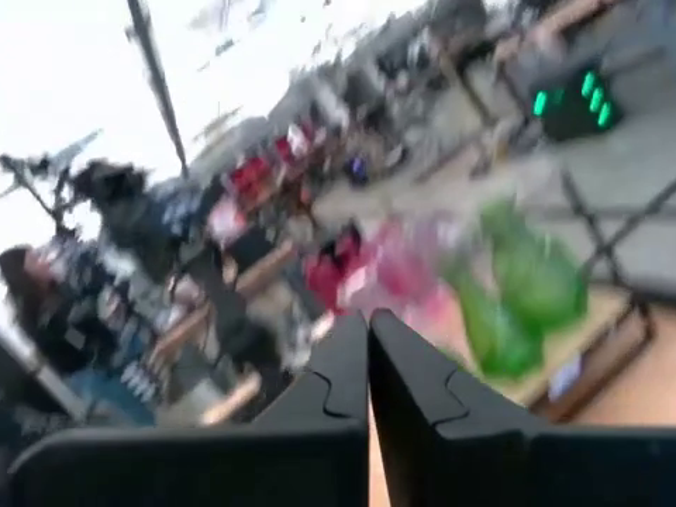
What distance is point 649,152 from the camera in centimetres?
254.6

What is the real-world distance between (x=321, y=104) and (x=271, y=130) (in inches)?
21.62

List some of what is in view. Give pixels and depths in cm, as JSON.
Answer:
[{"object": "green vases", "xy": [518, 288], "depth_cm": 42.6}]

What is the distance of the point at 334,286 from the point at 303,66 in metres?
4.067

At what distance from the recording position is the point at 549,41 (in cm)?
341.4

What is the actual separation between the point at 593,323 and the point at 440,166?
4379 mm

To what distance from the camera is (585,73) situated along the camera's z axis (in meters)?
3.064

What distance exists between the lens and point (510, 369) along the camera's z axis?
1.377ft

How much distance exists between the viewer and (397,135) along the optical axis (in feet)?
14.948

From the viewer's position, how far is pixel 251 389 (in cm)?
86.1

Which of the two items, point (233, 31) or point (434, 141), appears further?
point (434, 141)

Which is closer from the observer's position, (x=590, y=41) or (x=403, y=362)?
(x=403, y=362)

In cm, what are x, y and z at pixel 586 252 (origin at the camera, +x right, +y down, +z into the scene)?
(113.8, -0.4, 213.2)

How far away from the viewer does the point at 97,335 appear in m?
2.142

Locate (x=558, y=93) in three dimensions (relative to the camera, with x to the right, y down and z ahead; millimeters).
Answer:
(1551, -1127, 3263)

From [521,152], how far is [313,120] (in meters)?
1.928

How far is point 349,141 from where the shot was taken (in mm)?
4535

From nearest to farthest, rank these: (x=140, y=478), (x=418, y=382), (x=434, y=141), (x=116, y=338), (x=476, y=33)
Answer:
(x=140, y=478)
(x=418, y=382)
(x=116, y=338)
(x=476, y=33)
(x=434, y=141)
